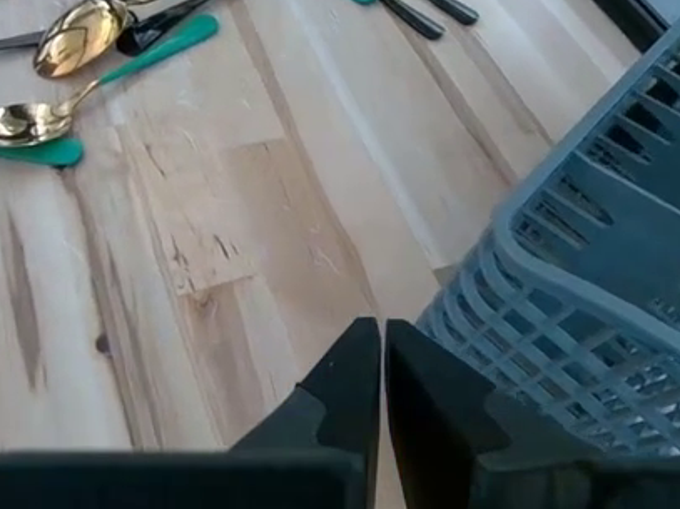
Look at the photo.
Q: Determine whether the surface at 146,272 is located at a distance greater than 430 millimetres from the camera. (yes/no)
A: No.
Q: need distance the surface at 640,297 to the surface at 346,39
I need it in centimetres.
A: 26.9 centimetres.
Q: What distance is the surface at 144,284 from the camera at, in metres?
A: 0.262 metres.
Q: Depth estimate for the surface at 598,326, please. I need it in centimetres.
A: 14.4 centimetres.
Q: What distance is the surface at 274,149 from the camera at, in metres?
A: 0.320 metres.
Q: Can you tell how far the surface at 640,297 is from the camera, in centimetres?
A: 20.2 centimetres.
